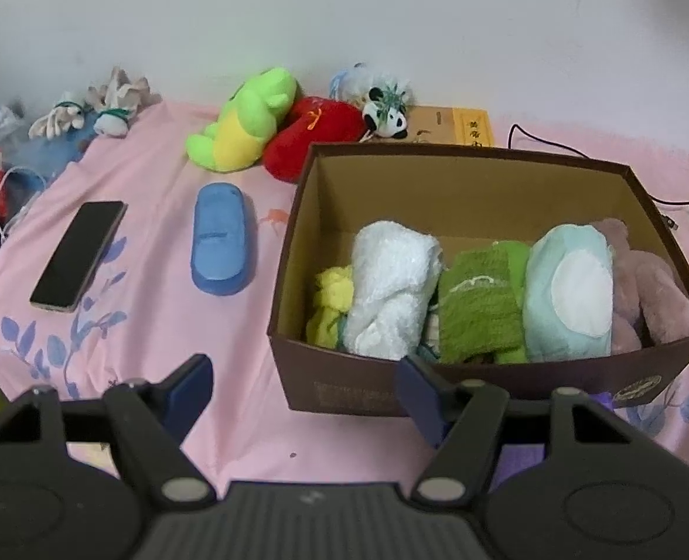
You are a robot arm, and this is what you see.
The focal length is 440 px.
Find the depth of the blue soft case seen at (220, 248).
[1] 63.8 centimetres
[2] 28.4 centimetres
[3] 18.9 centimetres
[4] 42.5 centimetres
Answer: [4] 42.5 centimetres
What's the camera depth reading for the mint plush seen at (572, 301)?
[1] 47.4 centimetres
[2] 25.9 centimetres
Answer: [2] 25.9 centimetres
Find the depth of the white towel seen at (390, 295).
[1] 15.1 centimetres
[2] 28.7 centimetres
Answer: [2] 28.7 centimetres
